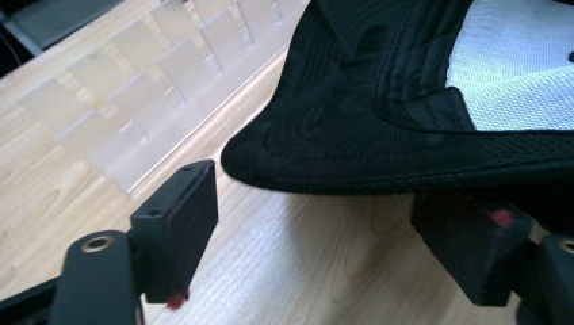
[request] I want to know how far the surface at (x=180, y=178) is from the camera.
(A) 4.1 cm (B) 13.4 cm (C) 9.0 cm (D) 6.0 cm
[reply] (C) 9.0 cm
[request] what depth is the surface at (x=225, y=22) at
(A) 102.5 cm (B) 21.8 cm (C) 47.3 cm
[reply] (B) 21.8 cm
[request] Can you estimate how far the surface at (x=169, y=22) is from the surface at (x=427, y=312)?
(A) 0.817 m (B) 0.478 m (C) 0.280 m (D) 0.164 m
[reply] (C) 0.280 m
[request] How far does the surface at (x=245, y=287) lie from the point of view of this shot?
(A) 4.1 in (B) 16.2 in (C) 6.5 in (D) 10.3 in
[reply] (C) 6.5 in
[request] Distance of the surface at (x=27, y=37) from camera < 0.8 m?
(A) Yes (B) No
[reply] (B) No
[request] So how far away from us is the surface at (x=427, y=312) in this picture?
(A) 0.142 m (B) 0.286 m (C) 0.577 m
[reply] (A) 0.142 m
